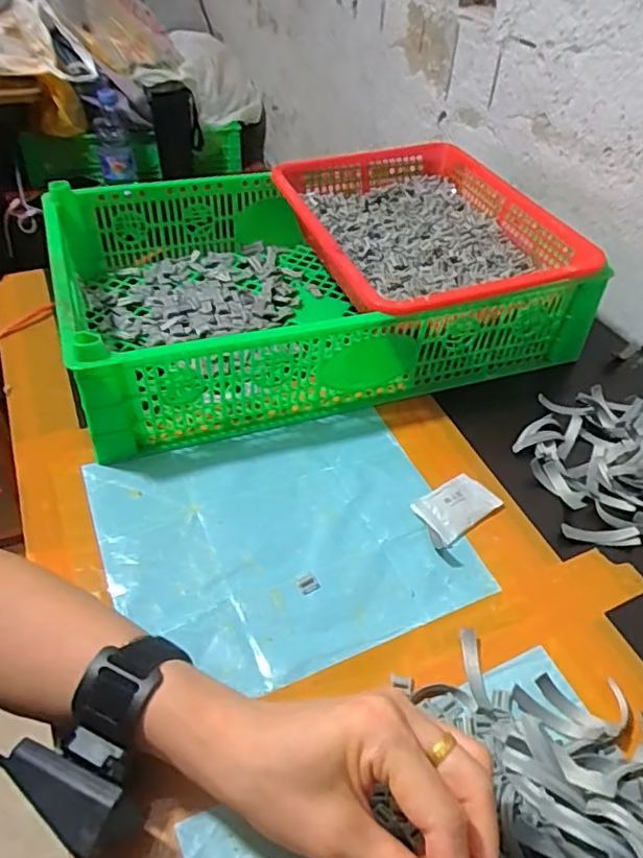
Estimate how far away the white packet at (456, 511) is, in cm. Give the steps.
Opposite edges: (432, 544), (501, 499)
Actual size ≈ 6.2 cm
Apparent size = √((501 − 432)² + (544 − 499)²) = 82 px
Focal length ≈ 610 px
Depth = focal length × actual size / apparent size = 610 × 6.2 / 82 = 46.1 cm
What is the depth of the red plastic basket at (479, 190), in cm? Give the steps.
Opposite edges: (272, 169), (604, 265)
Actual size ≈ 35.1 cm
Apparent size = √((604 − 272)² + (265 − 169)²) = 346 px
Depth = focal length × actual size / apparent size = 610 × 35.1 / 346 = 61.9 cm
